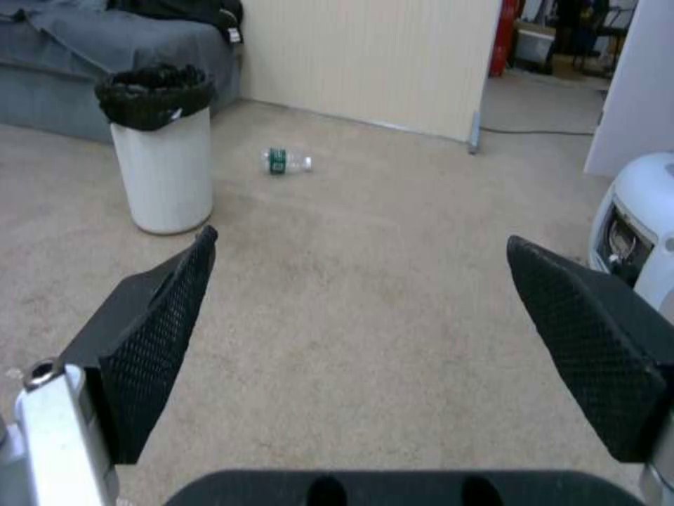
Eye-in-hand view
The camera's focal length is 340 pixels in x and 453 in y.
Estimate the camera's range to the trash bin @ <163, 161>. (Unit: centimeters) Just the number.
75.5
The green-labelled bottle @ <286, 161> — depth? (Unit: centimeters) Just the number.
115.7
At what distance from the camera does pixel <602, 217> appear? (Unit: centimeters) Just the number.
79.4
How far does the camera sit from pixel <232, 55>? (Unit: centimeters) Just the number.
163.9
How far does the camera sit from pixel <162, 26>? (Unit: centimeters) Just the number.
128.4
